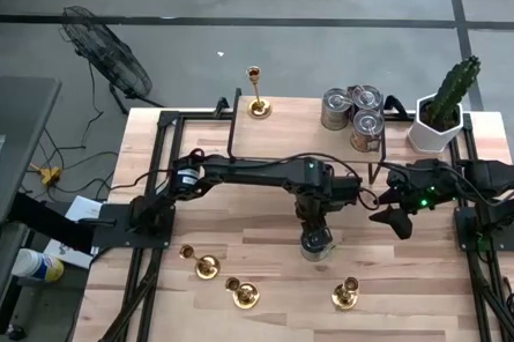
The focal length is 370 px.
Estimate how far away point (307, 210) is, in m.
0.84
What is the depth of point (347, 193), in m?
0.79
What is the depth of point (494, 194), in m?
0.72
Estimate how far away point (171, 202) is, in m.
0.81
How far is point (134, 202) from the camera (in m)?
0.92
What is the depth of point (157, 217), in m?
0.92
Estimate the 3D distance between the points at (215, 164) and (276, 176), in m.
0.12
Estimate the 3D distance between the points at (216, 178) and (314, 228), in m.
0.28
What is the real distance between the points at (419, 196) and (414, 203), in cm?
2.1
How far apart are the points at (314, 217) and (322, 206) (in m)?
0.05
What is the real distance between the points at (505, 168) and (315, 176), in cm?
36.6
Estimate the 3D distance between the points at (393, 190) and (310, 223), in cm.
22.5
